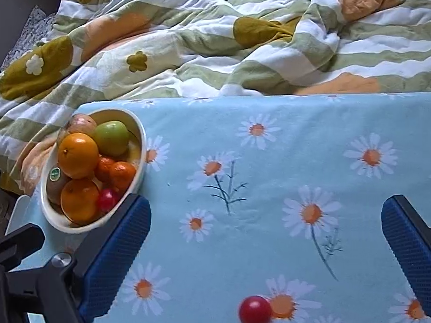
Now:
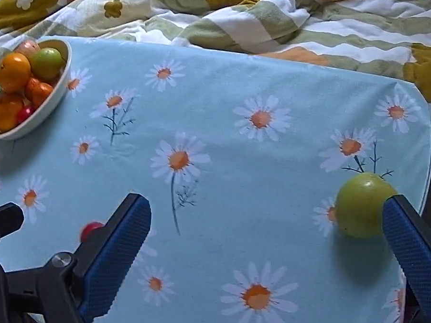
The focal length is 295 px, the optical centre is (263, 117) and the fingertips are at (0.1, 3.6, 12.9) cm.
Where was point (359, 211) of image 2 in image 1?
out of view
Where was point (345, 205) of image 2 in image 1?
out of view
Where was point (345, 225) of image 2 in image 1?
out of view
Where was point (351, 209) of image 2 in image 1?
out of view
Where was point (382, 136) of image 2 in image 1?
out of view
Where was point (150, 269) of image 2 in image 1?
[318, 320]
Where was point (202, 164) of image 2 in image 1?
[335, 211]
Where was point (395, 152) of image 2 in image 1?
out of view
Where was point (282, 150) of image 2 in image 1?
[399, 180]
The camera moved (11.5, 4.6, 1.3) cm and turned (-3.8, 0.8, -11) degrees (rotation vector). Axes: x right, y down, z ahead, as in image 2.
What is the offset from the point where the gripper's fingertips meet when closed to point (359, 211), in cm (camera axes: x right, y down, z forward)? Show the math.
In image 1: out of view, so can't triangulate
Estimated depth ≈ 21.2 cm
Right of the camera ≈ 7.5 cm
Down from the camera ≈ 7.2 cm
From the fingertips = (right, down, depth) − fingertips = (7.5, 7.2, 21.2) − (0.1, 3.6, 12.9) = (7.4, 3.6, 8.3) cm
Would the fingertips close on that exact spot? no
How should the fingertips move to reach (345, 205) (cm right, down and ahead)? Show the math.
In image 1: out of view, so can't triangulate
Estimated depth ≈ 22.1 cm
Right of the camera ≈ 6.6 cm
Down from the camera ≈ 7.0 cm
From the fingertips = (right, down, depth) − fingertips = (6.6, 7.0, 22.1) − (0.1, 3.6, 12.9) = (6.5, 3.4, 9.2) cm
Would the fingertips close on that exact spot? no
